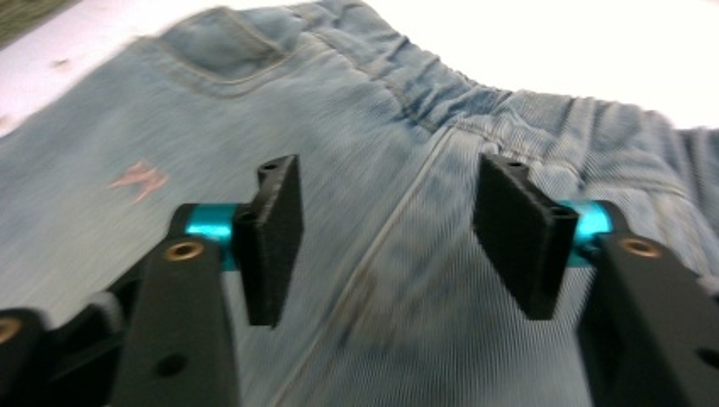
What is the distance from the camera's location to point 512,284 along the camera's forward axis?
0.275ft

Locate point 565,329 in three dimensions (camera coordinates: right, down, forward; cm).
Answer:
(5.4, 3.3, 9.5)

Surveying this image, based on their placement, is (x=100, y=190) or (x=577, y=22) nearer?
(x=100, y=190)

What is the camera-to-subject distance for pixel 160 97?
0.555 ft

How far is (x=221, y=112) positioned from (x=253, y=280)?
112 millimetres

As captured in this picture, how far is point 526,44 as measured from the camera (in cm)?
21.4

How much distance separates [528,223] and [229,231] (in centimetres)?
6.3

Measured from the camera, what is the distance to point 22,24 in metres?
0.243

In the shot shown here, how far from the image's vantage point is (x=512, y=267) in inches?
3.28

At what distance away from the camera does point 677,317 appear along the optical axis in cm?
5.4

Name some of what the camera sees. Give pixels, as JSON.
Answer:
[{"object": "denim skirt", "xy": [399, 170]}]

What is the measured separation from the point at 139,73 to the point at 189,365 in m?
0.170

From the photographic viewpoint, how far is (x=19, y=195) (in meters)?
0.170

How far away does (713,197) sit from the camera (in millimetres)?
125

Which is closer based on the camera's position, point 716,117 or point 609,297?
point 609,297

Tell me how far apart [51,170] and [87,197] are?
23 mm

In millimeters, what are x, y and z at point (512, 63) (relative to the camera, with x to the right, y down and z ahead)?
(87, -78, 206)

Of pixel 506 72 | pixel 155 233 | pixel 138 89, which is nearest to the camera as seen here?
pixel 155 233
